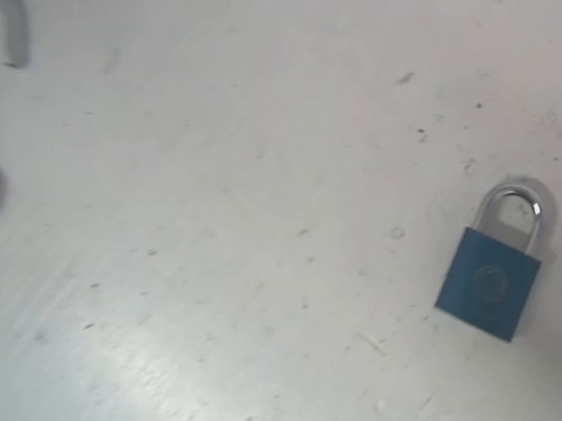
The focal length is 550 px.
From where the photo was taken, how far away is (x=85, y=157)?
20.5 centimetres

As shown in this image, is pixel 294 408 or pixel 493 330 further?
pixel 294 408

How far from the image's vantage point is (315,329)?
0.176 meters

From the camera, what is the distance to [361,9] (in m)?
0.177

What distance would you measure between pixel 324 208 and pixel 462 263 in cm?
4.7

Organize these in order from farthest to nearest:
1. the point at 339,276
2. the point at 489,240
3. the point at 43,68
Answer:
the point at 43,68 → the point at 339,276 → the point at 489,240

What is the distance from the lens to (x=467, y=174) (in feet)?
0.537

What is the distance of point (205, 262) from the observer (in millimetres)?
189

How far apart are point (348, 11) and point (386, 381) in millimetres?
112

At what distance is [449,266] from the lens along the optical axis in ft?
0.515

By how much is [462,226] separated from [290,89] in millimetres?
70

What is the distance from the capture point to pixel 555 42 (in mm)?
157

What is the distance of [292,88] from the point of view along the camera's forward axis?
18.3 centimetres

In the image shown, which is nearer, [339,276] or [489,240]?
[489,240]

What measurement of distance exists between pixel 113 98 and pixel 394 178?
0.328ft

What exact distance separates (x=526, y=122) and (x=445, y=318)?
0.205ft

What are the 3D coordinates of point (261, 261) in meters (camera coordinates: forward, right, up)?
(0.183, -0.004, -0.015)

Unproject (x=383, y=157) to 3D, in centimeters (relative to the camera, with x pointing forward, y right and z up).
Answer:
(17.2, 3.4, 1.5)

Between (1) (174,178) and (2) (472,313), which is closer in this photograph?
(2) (472,313)

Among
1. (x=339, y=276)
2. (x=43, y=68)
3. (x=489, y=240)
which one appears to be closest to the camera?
(x=489, y=240)

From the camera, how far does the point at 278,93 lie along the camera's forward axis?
0.606 feet

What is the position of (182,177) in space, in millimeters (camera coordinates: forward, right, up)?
(193, -29, 10)

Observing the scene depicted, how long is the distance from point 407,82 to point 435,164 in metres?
0.027
